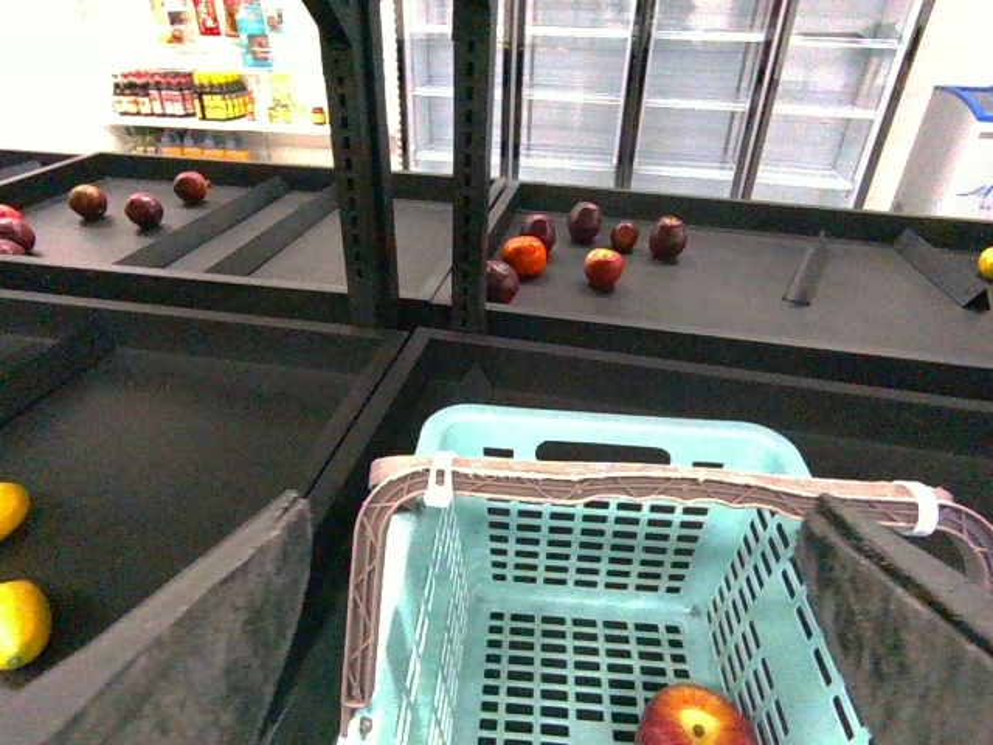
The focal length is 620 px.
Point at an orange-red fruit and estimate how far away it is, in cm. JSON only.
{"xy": [525, 255], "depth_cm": 123.6}
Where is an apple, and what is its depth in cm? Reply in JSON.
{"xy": [685, 714], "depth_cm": 42.2}
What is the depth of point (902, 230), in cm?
142.3
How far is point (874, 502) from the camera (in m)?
0.266
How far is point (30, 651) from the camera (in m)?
0.503
